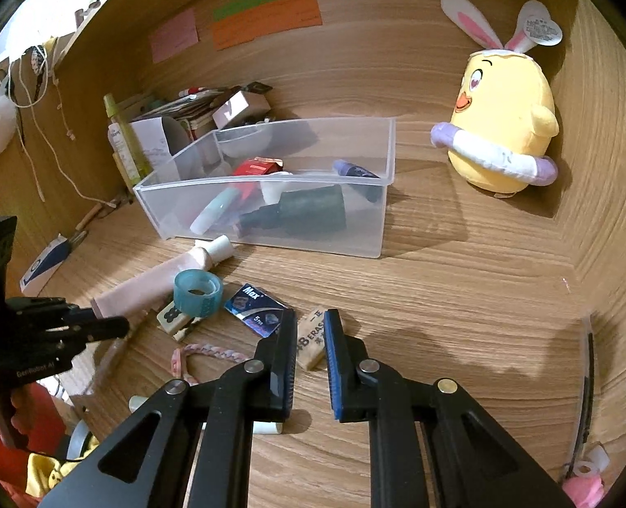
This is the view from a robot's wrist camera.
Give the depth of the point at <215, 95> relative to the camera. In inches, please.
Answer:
13.7 inches.
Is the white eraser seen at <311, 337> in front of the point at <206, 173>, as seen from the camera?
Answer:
Yes.
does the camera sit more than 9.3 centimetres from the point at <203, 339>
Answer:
Yes.
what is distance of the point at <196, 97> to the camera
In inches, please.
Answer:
12.4 inches.
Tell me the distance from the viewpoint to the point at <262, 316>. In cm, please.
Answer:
17.0 centimetres.
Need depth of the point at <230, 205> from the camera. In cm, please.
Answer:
20.4 centimetres.
